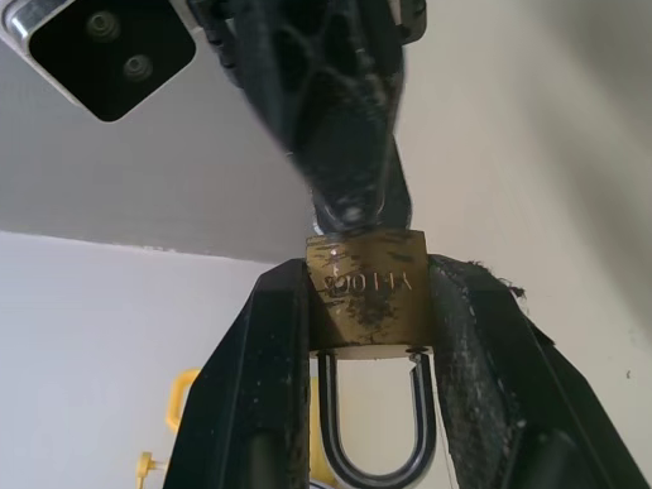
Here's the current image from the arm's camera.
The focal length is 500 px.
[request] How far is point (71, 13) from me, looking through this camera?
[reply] About 12.7 cm.
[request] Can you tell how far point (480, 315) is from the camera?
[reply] About 7.2 cm.
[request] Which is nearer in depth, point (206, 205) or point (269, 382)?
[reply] Point (269, 382).
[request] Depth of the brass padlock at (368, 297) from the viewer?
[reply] About 9.0 cm.
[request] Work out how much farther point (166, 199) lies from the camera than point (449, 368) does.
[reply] About 72.9 cm.
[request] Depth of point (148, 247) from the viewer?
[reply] About 91.1 cm.
